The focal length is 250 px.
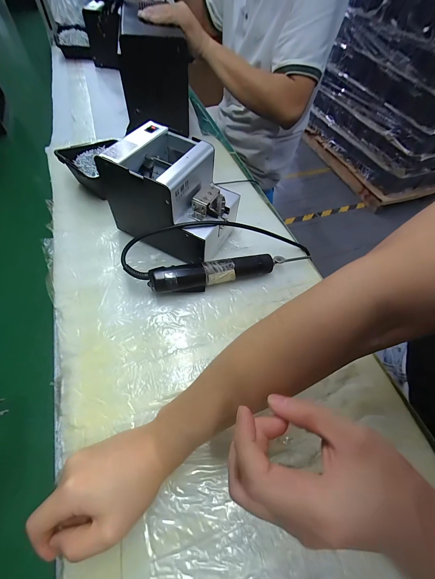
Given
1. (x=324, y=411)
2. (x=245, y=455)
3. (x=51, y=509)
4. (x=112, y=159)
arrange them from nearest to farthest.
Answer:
(x=245, y=455) < (x=324, y=411) < (x=51, y=509) < (x=112, y=159)

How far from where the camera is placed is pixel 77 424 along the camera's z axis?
288 millimetres

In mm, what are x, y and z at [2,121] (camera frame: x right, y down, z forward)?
(-556, -435, 638)

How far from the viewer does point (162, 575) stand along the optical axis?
0.750 ft

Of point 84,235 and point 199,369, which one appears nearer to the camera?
point 199,369

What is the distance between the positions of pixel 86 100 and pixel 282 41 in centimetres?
57.7

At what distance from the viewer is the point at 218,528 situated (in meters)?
0.251

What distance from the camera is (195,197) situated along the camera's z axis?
36.9 cm

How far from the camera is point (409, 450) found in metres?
0.307

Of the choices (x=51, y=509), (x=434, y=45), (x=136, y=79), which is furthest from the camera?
(x=434, y=45)

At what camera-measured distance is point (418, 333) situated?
191mm

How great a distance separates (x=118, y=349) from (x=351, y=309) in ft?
0.953

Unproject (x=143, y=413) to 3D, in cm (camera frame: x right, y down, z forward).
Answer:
(-9.0, 15.1, 30.0)

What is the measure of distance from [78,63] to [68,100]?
0.343 metres

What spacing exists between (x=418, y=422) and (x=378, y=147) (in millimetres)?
1858

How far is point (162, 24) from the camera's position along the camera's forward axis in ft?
1.773

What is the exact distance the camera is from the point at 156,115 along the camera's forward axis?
60.7 cm

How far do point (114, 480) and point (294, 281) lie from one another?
35.5 cm

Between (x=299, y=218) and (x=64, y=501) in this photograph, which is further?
(x=299, y=218)

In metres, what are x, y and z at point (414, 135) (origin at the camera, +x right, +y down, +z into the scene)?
(1.102, -0.861, 1.382)

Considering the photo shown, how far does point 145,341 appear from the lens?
34.9 cm

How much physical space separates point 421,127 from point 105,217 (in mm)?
1742

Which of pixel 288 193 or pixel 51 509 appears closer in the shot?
pixel 51 509
